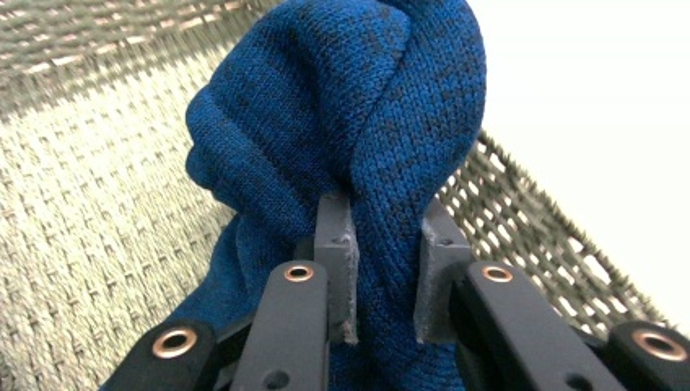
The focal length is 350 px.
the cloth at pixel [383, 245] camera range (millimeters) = 88
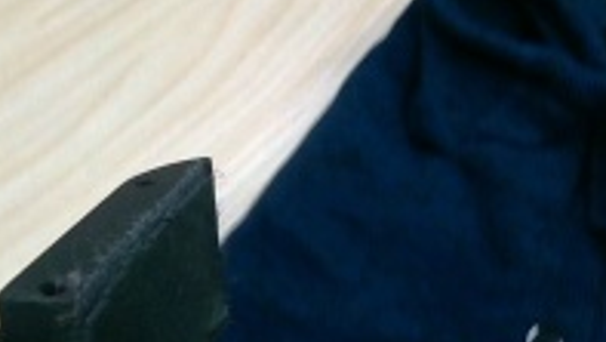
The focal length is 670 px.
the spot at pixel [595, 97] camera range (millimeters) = 230
